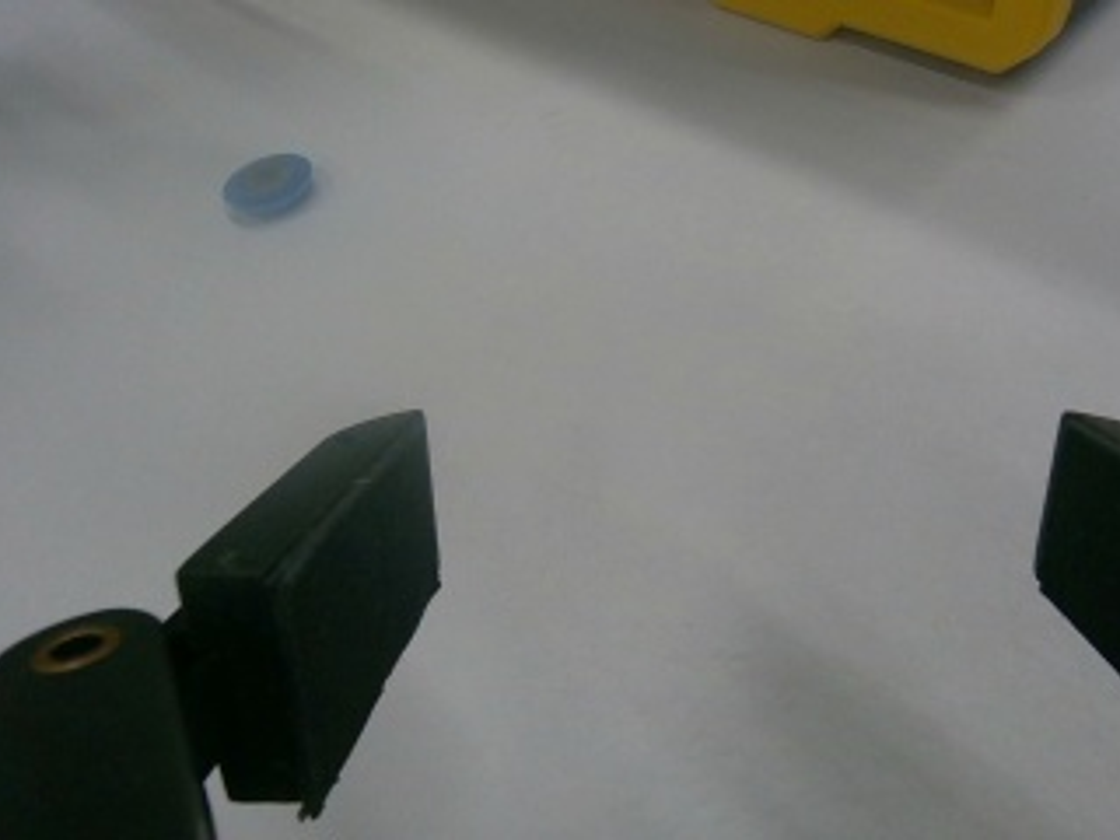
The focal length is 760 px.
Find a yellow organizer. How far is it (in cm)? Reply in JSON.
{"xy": [957, 36], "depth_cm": 24.2}
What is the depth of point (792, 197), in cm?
22.9
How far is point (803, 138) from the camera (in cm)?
24.5
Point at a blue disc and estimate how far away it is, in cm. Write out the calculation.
Position in the image: (271, 183)
Edge pixels: (226, 202), (309, 174)
Size in the image = sqrt((309 - 226)^2 + (202 - 174)^2) = 88 px
True size: about 2.8 cm
Distance from the camera = focal length * true size / size in the image = 760 * 2.8 / 88 = 24.2 cm
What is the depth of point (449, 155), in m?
0.258
